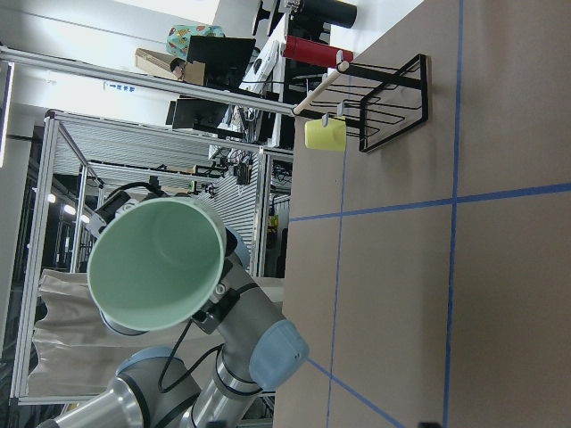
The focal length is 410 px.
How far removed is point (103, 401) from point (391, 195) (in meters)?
0.618

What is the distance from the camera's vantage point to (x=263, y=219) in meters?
2.047

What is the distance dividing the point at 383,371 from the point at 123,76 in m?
1.116

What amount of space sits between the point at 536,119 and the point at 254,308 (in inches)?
17.16

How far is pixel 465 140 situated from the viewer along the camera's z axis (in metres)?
0.656

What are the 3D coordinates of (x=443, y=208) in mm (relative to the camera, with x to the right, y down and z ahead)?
(265, -7, 690)

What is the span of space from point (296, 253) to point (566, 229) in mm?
907

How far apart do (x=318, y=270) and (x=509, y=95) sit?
0.697 m

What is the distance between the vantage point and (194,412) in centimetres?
53.6

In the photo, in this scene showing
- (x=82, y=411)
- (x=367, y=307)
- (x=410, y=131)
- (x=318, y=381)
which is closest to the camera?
(x=82, y=411)

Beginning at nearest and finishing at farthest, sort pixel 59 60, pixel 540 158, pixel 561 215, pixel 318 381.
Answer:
pixel 561 215
pixel 540 158
pixel 318 381
pixel 59 60

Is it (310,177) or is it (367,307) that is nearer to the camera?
(367,307)

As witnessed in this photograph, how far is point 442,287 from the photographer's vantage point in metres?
0.678

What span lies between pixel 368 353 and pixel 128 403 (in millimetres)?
496

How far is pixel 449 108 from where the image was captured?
70.0cm

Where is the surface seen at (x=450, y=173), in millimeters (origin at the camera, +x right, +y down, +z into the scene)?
(273, -65, 683)

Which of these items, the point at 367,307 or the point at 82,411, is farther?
the point at 367,307

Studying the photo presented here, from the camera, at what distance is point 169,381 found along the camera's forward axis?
0.599 meters

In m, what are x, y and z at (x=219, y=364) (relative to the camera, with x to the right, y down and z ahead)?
(-0.084, 0.190, 0.516)

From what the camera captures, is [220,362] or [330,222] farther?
[330,222]

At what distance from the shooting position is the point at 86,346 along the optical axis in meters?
1.719

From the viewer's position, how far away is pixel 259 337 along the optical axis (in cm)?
47.1

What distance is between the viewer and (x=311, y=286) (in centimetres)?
119.1
